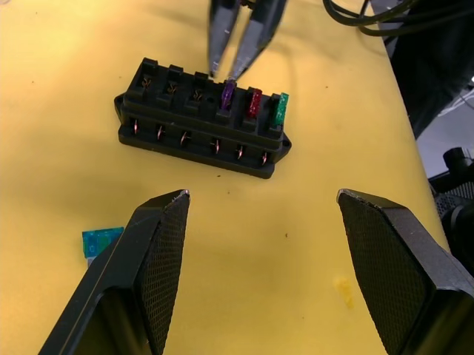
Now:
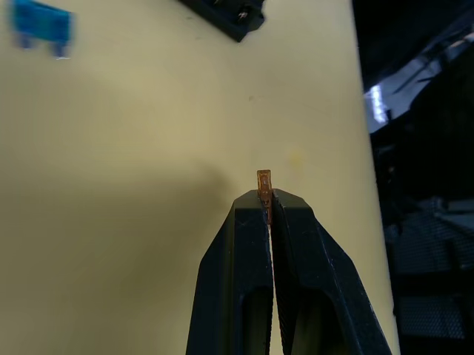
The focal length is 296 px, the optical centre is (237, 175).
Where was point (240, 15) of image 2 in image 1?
[263, 159]
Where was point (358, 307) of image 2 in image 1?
on the gripper
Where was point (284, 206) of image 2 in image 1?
on the gripper
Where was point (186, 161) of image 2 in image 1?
out of view
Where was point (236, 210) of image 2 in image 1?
on the gripper
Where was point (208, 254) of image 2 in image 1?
on the gripper
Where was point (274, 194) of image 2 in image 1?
on the gripper
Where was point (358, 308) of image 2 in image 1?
on the gripper
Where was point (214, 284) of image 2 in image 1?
on the gripper
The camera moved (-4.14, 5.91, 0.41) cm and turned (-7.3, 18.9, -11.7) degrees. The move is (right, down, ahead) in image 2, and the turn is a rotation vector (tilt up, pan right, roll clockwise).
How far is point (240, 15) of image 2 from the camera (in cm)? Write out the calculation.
Match in image 1: (263, 159)
Lens distortion: small
With the camera's turn undone = (263, 159) rotated by (7.3, -18.9, 11.7) degrees = (171, 115)
Shift in y = 115 - 15 = 100 px
Pixels from centre = 115 - 175 = -60 px
Depth = (focal length × move down - pixels from centre × move ahead) / shift = (296 × 5.91 - (-60) × 0.41) / 100 = (1749.36 - (-24.6)) / 100 = 1773.96 / 100 = 17.7 cm
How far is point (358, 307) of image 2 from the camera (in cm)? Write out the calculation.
Match in image 1: it moves with the camera, so can't triangulate
Depth ≈ 5.7 cm
